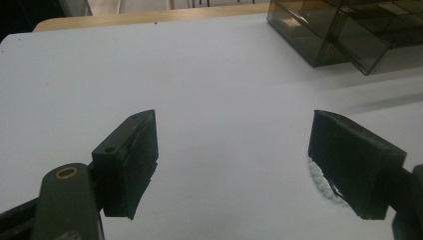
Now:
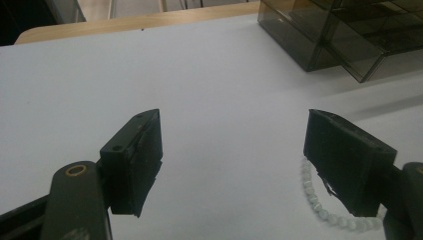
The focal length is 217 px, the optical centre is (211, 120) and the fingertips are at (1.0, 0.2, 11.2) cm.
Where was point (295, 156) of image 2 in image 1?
[300, 153]
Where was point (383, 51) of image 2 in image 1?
[388, 44]
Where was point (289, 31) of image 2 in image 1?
[298, 28]
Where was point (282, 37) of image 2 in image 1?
[291, 34]
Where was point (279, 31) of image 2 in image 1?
[288, 29]
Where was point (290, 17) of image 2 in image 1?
[299, 15]
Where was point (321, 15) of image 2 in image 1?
[330, 12]
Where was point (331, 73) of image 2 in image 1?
[338, 69]
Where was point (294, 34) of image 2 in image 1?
[303, 31]
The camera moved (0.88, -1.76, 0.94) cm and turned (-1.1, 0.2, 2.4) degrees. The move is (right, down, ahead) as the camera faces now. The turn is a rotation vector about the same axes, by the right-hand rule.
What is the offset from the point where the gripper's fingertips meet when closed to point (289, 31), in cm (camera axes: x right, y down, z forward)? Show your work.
In image 1: (298, 28)
Lens distortion: small
With the camera's turn undone = (298, 28) rotated by (1.1, -0.2, -2.4) degrees = (294, 20)
Parallax in y = 20 - 31 = -11 px
Pixels from centre = 20 - 120 = -100 px
Depth = (focal length * move down - pixels from centre * move ahead) / parallax = (217 * (-1.76) - (-100) * 0.94) / (-11) = (-381.92 - (-94)) / (-11) = -287.92 / (-11) = 26.2 cm
Right of the camera = (x - centre x) * depth / focal length = (289 - 211) * 26.2 / 217 = 9.4 cm
Down from the camera = (y - centre y) * depth / focal length = (31 - 120) * 26.2 / 217 = -10.7 cm
From the fingertips = (right, down, depth) - fingertips = (9.4, -10.7, 26.2) - (1.0, 0.2, 11.2) = (8.4, -10.9, 15.0) cm
Is that point where the fingertips would close? no
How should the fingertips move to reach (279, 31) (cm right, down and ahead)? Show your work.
In image 1: (288, 29)
Lens distortion: small
With the camera's turn undone = (288, 29) rotated by (1.1, -0.2, -2.4) degrees = (284, 21)
Parallax in y = 21 - 31 = -10 px
Pixels from centre = 21 - 120 = -99 px
Depth = (focal length * move down - pixels from centre * move ahead) / parallax = (217 * (-1.76) - (-99) * 0.94) / (-10) = (-381.92 - (-93.06)) / (-10) = -288.86 / (-10) = 28.9 cm
Right of the camera = (x - centre x) * depth / focal length = (279 - 211) * 28.9 / 217 = 9.1 cm
Down from the camera = (y - centre y) * depth / focal length = (31 - 120) * 28.9 / 217 = -11.9 cm
From the fingertips = (right, down, depth) - fingertips = (9.1, -11.9, 28.9) - (1.0, 0.2, 11.2) = (8.1, -12.1, 17.7) cm
Is that point where the fingertips would close? no
